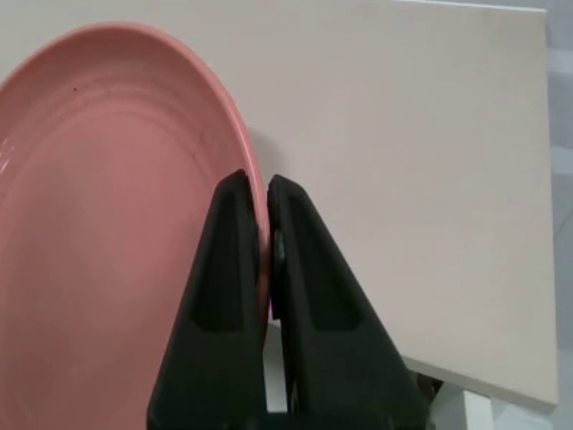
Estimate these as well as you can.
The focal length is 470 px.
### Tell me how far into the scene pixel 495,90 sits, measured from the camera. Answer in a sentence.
Pixel 495,90 sits 55.5 cm from the camera.

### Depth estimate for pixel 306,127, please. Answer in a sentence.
The camera sees pixel 306,127 at a depth of 51.7 cm.

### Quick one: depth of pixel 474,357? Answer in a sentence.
Seen from the camera, pixel 474,357 lies at a depth of 33.9 cm.

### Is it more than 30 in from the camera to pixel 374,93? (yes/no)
No.

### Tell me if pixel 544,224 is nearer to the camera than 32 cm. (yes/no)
No.

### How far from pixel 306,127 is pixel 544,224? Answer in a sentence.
The 3D distance between pixel 544,224 and pixel 306,127 comes to 23.8 cm.

